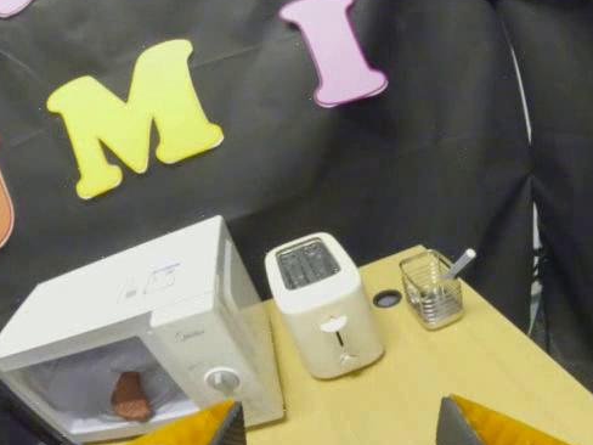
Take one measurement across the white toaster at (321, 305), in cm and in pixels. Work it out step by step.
Real span ≈ 11.4 cm
Endpoints: (284, 320), (362, 290)
Apparent span = sqrt((362 - 284)^2 + (320 - 290)^2) = 84 px
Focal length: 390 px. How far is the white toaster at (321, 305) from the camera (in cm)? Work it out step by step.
Depth = focal length * real span / apparent span = 390 * 11.4 / 84 = 52.9 cm
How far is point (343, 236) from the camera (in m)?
0.93
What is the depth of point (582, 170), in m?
0.78
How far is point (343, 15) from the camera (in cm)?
72.2
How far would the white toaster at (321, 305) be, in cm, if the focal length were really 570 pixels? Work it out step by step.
Depth = focal length * real span / apparent span = 570 * 11.4 / 84 = 77.4 cm
